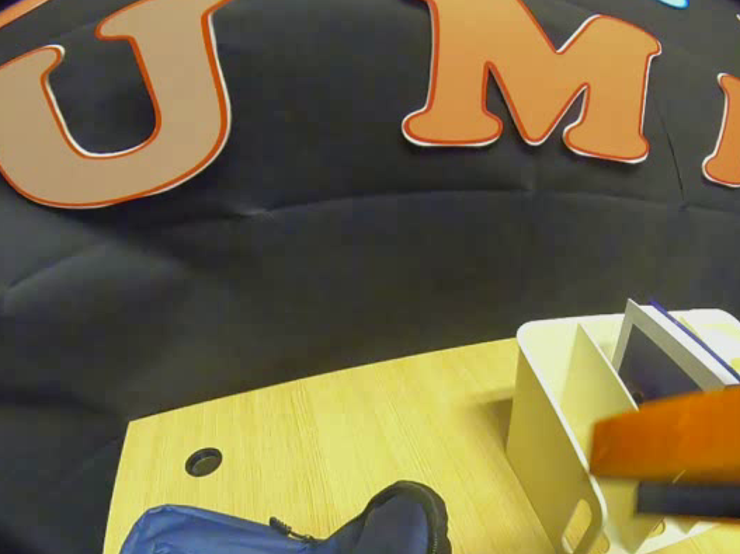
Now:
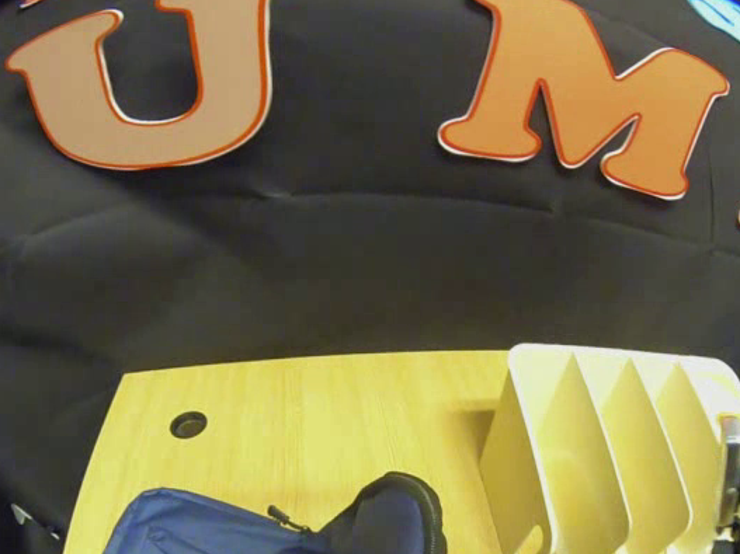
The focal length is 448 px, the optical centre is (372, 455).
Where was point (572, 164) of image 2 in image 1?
[536, 141]
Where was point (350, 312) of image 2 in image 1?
[346, 323]
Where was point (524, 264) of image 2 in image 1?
[509, 249]
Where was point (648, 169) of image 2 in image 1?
[607, 135]
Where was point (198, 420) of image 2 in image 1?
[213, 455]
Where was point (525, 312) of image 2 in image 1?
[521, 294]
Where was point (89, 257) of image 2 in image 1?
[72, 302]
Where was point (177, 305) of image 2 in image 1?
[170, 340]
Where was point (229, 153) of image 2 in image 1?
[198, 176]
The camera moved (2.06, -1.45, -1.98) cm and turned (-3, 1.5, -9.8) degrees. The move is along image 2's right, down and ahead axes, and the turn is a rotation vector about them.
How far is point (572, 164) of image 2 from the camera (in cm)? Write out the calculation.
Same point in image 1: (536, 141)
Lens distortion: too large to triangulate
Estimated depth ≈ 41.0 cm
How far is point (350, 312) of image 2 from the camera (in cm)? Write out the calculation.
Same point in image 1: (346, 323)
Lens distortion: too large to triangulate
Estimated depth ≈ 64.7 cm
